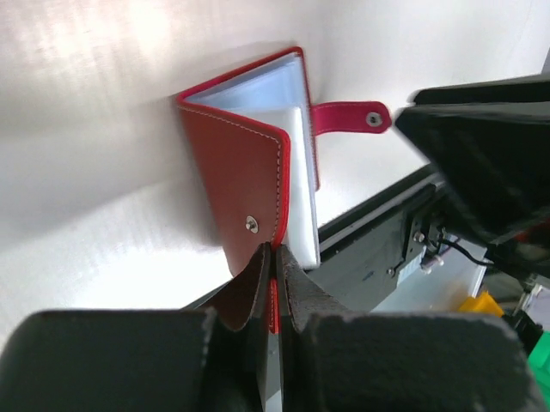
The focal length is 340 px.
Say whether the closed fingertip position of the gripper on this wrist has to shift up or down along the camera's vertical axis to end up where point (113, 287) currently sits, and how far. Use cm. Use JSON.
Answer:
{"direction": "down", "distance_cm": 2.5}

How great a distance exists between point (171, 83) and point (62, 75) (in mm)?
46

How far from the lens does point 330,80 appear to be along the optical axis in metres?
0.228

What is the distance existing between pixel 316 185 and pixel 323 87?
7.3 centimetres

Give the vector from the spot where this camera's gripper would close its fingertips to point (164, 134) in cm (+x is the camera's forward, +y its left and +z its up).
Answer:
(1.8, 5.6, 5.6)

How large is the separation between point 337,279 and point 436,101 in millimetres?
190

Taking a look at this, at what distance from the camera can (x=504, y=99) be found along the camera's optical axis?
17.6 cm

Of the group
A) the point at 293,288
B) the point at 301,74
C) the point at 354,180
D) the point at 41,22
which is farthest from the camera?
the point at 354,180

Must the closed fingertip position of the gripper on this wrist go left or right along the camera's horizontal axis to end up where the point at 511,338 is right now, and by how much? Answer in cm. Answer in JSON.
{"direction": "right", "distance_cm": 2.4}

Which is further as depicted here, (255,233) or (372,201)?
(372,201)

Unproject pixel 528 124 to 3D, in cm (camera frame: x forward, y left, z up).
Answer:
(14.0, -10.5, 3.7)

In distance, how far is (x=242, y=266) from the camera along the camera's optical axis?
185 mm

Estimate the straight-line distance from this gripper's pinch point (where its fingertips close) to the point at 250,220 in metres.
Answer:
0.018

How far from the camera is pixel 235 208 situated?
163 millimetres

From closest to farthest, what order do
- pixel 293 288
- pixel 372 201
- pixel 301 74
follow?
pixel 293 288 → pixel 301 74 → pixel 372 201

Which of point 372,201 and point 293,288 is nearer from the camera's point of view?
point 293,288

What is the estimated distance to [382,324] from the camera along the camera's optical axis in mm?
32

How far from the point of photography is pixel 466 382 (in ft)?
0.094

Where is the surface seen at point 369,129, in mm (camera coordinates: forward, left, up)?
(213, -57, 52)

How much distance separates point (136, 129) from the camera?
15.7 cm

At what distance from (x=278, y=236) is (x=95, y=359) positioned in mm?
109

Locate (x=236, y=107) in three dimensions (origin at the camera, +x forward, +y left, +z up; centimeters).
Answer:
(18.0, 2.3, 5.5)

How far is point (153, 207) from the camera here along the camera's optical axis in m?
0.179

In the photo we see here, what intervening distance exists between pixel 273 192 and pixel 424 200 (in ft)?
1.039

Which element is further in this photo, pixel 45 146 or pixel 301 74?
pixel 301 74

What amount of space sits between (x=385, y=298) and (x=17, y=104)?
420 millimetres

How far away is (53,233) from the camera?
15.1 cm
